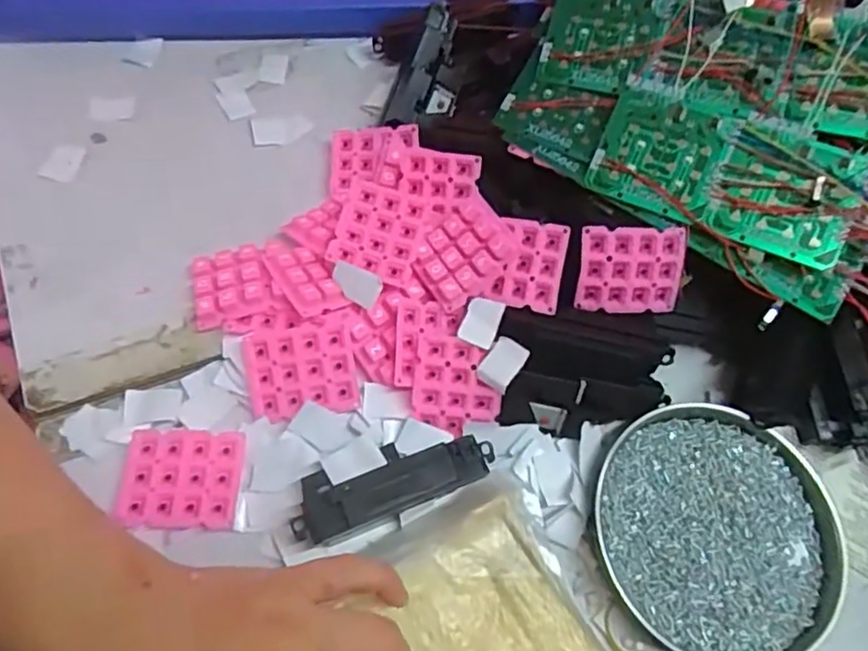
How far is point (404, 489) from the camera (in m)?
0.32
